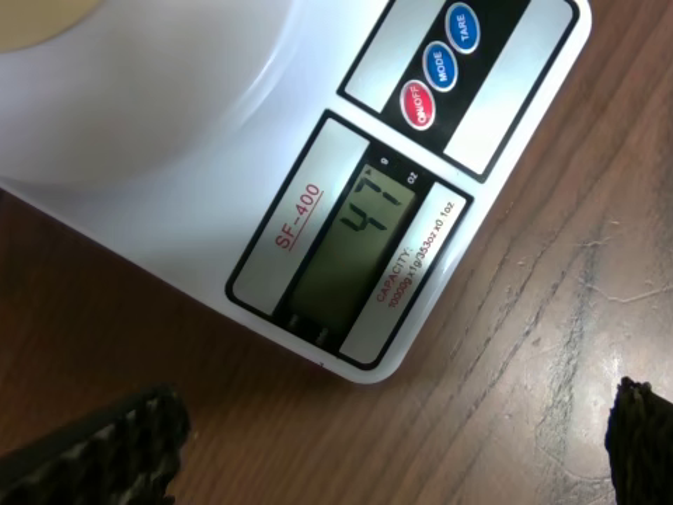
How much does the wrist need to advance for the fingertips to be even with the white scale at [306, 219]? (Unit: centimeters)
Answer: 6.4 centimeters
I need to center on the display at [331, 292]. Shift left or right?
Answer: left
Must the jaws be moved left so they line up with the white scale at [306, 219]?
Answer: yes
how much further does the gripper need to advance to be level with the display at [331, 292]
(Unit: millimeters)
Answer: 57 millimeters
